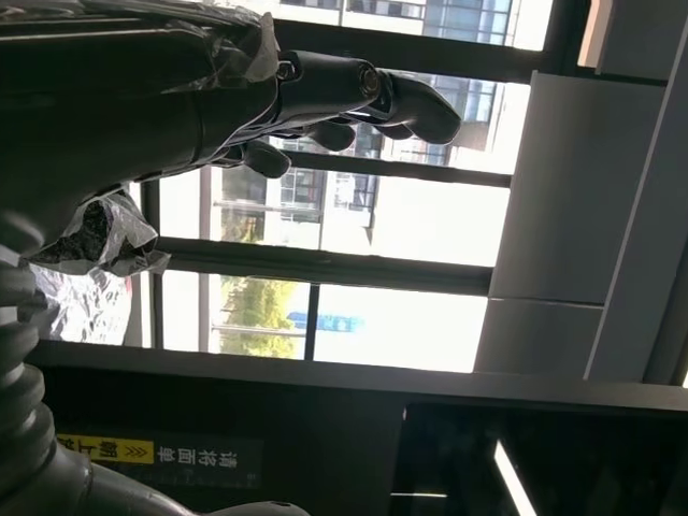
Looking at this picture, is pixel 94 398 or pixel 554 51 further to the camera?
pixel 554 51

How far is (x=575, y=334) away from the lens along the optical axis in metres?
2.226

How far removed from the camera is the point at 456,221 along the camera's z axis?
7.429 ft

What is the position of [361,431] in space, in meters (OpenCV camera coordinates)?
(0.012, 0.121, 0.324)

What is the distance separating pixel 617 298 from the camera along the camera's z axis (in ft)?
6.869

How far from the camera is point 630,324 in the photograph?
2.125m

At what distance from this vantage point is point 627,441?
32.5cm

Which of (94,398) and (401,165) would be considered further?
(401,165)

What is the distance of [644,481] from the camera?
13.09 inches

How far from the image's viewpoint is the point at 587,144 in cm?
198.0

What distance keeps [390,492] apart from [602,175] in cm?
206.9

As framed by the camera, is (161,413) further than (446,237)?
No

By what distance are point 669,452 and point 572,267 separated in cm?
199.0

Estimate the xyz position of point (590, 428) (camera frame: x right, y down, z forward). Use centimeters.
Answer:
(17.3, 12.0, 32.3)

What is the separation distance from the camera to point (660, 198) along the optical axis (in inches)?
76.85

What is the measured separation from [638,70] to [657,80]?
0.092 m

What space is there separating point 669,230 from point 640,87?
0.623 meters

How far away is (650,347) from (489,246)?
0.869 metres

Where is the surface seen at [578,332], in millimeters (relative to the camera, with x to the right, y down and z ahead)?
(1131, 360, 2223)

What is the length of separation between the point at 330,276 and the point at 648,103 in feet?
5.231

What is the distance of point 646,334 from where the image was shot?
213.3 centimetres
